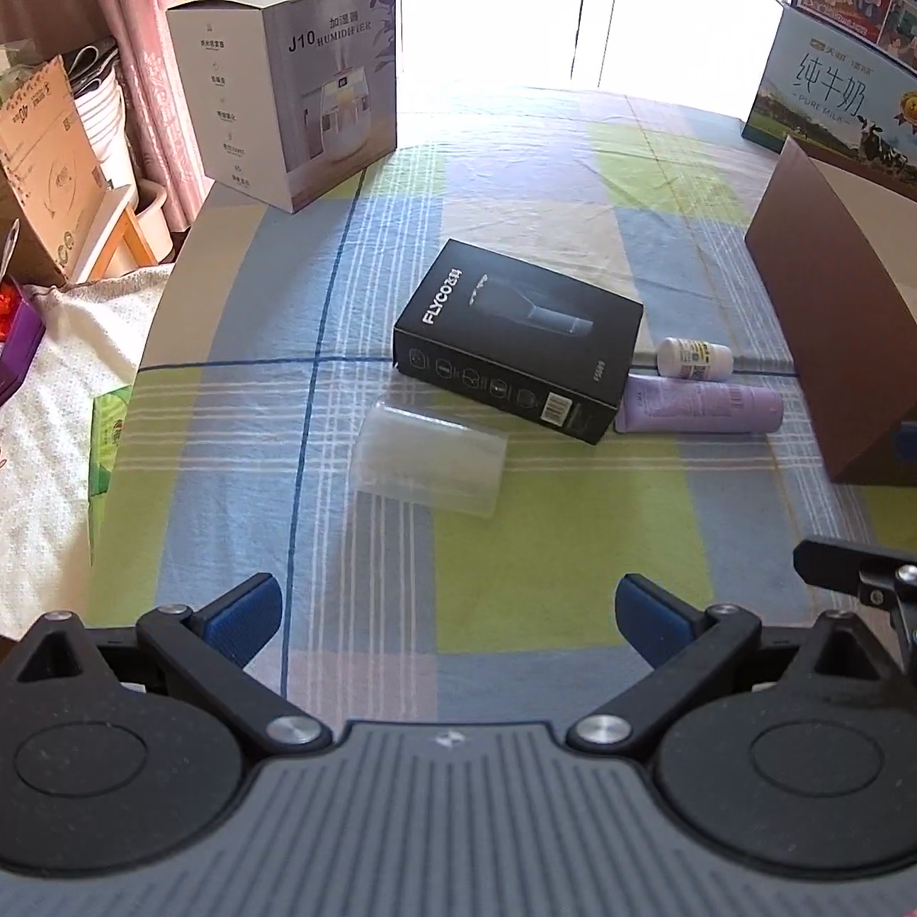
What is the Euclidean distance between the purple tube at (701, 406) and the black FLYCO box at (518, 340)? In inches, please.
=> 4.7 in
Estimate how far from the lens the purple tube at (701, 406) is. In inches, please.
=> 11.4 in
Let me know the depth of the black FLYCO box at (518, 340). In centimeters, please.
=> 27.1 cm
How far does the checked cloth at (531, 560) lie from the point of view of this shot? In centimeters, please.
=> 25.8 cm
